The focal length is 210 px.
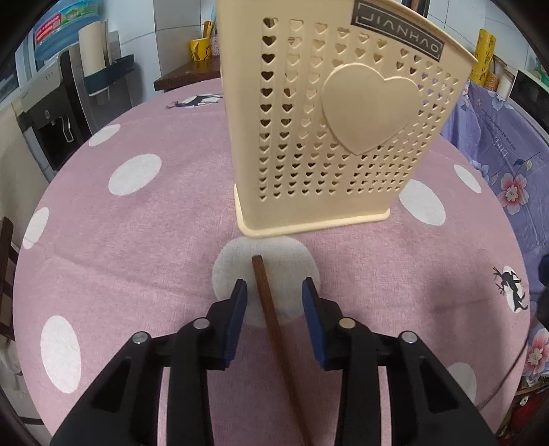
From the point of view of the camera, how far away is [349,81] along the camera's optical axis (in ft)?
0.211

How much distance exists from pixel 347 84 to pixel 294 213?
0.294 ft

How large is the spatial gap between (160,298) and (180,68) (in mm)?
796

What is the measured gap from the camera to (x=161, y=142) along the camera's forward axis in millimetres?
222

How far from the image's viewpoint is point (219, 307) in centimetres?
9.0

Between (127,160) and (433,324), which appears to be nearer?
(433,324)

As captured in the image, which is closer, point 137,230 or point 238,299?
point 238,299

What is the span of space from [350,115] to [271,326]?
0.384 feet

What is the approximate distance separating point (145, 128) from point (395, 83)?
12.66 inches

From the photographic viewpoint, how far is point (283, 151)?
0.095 metres

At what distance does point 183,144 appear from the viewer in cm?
21.7

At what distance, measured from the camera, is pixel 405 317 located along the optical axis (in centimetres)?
11.8

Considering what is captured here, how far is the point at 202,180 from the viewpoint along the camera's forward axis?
182 millimetres

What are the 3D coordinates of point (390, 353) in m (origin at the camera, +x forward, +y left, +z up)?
(0.064, -0.046, -0.049)

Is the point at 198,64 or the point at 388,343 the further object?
the point at 198,64

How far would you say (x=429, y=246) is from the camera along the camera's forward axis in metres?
0.153

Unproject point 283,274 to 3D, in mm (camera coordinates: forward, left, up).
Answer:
(135, -6, -29)
